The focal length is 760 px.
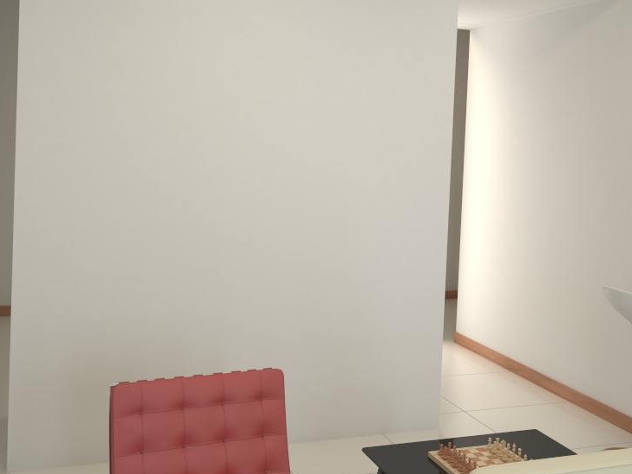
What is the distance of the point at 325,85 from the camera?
170 inches

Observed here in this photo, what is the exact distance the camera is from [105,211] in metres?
3.99

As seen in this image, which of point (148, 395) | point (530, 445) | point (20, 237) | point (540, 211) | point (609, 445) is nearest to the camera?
point (148, 395)

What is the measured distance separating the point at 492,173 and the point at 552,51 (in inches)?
46.2

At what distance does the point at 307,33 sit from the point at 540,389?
3177 mm

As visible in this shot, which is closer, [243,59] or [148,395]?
[148,395]

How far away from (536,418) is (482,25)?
316 cm

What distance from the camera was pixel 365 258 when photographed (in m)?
4.55

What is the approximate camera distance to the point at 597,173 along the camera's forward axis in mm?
5148

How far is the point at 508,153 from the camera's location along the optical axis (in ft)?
20.0

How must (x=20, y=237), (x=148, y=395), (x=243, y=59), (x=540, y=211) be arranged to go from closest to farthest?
(x=148, y=395)
(x=20, y=237)
(x=243, y=59)
(x=540, y=211)

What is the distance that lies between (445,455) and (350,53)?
224 cm

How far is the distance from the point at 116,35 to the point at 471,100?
360 cm

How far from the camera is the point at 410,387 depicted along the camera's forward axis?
477cm

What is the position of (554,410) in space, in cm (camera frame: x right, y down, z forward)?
(160, 116, 530)

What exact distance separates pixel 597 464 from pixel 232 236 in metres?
2.29

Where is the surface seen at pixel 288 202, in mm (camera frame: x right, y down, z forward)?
(-155, -197, 4337)

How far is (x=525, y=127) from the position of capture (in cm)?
587

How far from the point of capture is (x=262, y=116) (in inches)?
166

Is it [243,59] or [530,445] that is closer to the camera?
[530,445]

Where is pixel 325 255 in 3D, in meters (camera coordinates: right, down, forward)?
(0.05, 0.10, 4.46)

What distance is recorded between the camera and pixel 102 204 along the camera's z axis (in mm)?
3980

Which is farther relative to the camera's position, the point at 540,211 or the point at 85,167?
the point at 540,211
